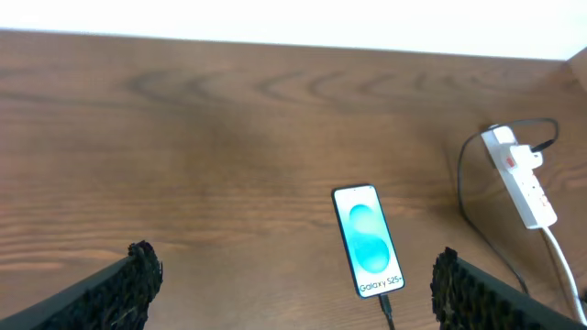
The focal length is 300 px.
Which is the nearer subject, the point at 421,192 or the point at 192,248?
the point at 192,248

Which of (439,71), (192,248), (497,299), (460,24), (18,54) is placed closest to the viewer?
(497,299)

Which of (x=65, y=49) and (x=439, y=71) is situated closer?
(x=65, y=49)

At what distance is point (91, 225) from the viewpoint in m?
0.361

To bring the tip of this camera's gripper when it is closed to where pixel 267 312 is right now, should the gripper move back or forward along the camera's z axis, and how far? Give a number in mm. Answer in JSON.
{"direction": "forward", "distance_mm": 280}

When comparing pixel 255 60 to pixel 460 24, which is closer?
pixel 255 60

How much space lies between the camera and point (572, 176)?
63.8 centimetres

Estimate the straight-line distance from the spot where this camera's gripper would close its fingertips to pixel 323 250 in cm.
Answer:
34.4

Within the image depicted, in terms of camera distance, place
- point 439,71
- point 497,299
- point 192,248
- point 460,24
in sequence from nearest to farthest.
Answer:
1. point 497,299
2. point 192,248
3. point 460,24
4. point 439,71

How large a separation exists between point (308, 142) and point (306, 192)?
8.6cm

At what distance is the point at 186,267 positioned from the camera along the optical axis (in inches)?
14.62

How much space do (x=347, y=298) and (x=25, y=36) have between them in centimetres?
59.9

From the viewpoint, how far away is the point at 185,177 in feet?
1.362

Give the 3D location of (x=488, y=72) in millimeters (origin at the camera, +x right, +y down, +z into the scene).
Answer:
(461, -222, 706)

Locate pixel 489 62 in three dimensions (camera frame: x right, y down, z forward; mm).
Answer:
(475, -253, 723)

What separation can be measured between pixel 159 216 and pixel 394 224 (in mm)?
348

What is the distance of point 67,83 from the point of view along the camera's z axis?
42.2 centimetres

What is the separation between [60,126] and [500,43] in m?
0.881

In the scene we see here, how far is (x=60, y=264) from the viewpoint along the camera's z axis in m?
0.338

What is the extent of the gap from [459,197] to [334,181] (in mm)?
238

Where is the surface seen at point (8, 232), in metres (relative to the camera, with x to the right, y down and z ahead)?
(-0.328, 0.076, 0.337)

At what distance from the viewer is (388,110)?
569mm

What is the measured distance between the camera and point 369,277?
0.420 meters

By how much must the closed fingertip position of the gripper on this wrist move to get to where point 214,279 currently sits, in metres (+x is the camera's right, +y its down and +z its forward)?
(-0.102, 0.109, 0.279)

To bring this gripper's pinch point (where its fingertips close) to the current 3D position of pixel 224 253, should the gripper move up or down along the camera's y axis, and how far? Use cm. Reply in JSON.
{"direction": "down", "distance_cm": 8.1}

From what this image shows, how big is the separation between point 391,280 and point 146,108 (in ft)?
1.436

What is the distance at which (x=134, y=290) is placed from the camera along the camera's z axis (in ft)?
0.289
